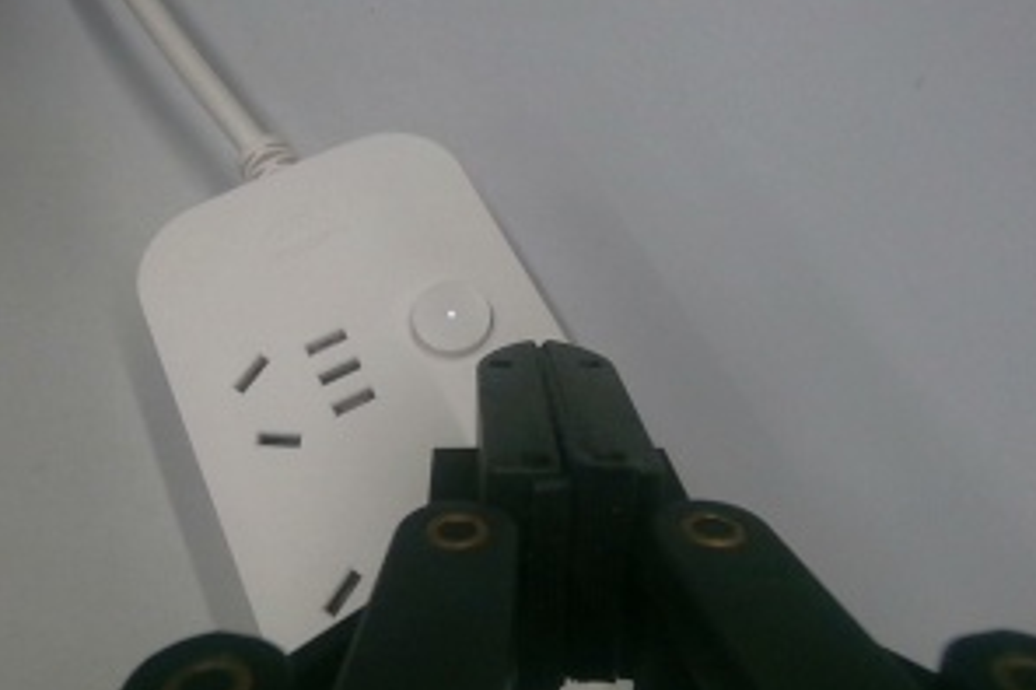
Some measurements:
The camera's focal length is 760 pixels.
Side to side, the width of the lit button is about 1.5 centimetres.
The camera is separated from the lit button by 13.7 centimetres.
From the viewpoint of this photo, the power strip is 13.4 centimetres away.
